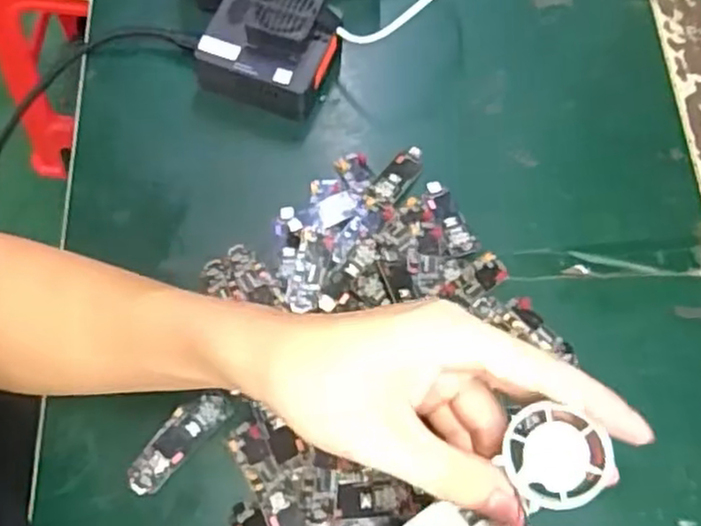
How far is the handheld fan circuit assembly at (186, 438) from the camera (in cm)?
38.7
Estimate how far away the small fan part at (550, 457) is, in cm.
27.6
